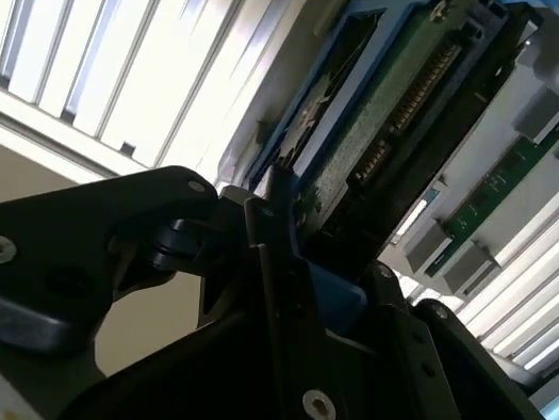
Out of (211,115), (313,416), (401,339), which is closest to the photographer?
(313,416)

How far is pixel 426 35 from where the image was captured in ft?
0.388

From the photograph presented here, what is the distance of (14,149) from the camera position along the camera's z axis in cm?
28.3

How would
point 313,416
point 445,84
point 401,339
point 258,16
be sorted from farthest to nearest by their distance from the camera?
1. point 258,16
2. point 445,84
3. point 401,339
4. point 313,416

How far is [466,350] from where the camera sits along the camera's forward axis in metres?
0.102

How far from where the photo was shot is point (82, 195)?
9.0 centimetres

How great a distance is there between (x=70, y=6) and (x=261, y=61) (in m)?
0.110

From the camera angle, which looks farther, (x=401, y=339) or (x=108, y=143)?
(x=108, y=143)

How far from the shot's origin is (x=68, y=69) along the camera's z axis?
25.8 cm

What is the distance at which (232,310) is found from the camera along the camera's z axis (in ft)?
0.308

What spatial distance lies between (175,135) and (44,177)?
101mm

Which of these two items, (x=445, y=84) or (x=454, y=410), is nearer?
(x=454, y=410)

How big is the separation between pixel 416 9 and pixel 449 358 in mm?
103

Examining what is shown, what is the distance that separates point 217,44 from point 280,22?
0.125 ft

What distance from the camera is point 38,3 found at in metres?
0.240

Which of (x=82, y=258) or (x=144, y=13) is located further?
(x=144, y=13)

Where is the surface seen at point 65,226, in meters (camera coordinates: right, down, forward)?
(-0.041, 0.003, 0.080)

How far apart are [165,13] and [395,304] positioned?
20.8cm

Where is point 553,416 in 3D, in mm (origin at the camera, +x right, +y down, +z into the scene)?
(223, 168, 330)

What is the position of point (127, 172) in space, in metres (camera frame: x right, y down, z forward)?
(-0.103, -0.025, 0.288)

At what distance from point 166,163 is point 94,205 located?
0.660 feet

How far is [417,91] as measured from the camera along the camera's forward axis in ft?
0.376

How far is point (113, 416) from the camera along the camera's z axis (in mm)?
58
